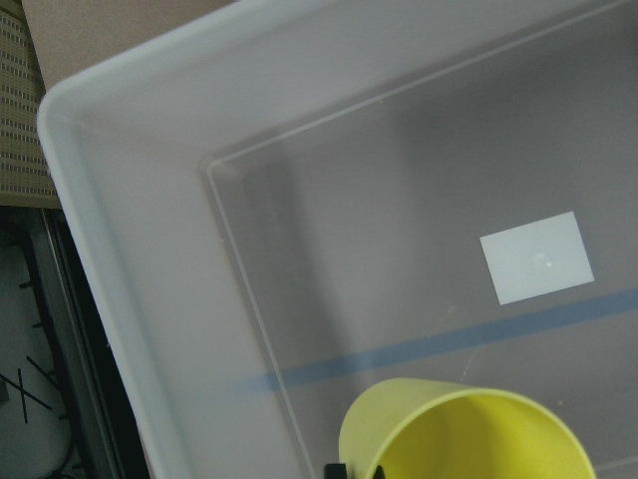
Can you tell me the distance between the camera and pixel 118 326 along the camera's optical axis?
0.155 m

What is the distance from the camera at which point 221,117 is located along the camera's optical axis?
0.220 metres

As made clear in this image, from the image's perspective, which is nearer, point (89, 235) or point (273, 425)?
point (89, 235)

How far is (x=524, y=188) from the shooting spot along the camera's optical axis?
0.225 metres

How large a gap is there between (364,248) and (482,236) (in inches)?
2.31

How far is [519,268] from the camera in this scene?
0.226 m

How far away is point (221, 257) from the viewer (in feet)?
0.824

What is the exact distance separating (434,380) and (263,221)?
12.0 cm

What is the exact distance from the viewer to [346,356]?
241 mm

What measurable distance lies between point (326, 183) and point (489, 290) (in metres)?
0.098

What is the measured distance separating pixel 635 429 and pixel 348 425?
0.449 ft

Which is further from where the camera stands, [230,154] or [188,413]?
[230,154]

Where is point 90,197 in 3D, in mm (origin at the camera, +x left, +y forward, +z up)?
(81, 163, 16)

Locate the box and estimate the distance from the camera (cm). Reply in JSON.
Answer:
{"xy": [121, 230], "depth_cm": 17.6}

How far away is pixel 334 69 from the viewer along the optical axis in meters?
0.216

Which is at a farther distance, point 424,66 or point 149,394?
point 424,66

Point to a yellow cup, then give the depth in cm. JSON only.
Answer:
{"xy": [469, 439], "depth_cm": 22.1}

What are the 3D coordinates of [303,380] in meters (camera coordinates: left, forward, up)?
(0.008, 0.246, -0.073)

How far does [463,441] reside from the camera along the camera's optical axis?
223 millimetres
